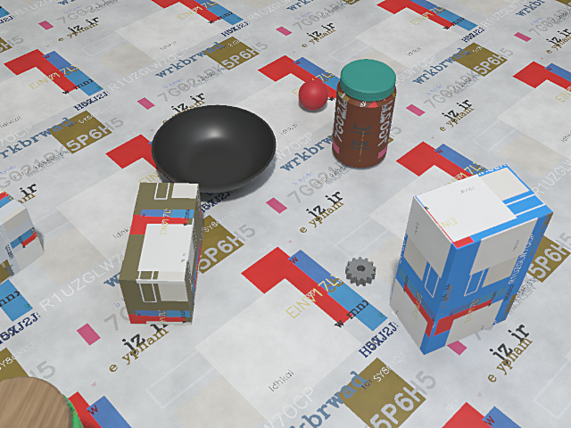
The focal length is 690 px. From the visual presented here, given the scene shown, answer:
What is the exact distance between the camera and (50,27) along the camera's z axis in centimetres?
104.3

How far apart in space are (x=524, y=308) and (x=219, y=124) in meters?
0.42

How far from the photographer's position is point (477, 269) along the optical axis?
59.2cm

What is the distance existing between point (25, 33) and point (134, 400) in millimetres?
642

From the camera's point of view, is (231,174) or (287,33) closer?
(231,174)

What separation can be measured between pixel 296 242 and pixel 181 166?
0.587ft

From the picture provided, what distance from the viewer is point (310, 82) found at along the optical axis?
89.6cm

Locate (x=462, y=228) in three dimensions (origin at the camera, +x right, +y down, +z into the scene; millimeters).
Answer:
(145, 12, 565)

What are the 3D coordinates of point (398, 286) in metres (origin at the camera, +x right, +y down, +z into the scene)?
(0.110, 0.071, 0.676)

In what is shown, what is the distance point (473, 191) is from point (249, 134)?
1.130ft

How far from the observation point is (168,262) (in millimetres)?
650

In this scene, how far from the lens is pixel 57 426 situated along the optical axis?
1.497 ft

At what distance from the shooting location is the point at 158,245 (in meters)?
0.66

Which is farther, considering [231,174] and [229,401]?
[231,174]

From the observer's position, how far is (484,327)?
2.264 feet

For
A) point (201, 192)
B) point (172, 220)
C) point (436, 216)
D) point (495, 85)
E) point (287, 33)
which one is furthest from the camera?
point (287, 33)

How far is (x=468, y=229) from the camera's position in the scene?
22.24 inches

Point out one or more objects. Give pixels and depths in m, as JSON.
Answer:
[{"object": "bowl", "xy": [214, 147], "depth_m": 0.862}, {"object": "jar", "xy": [363, 112], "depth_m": 0.775}]
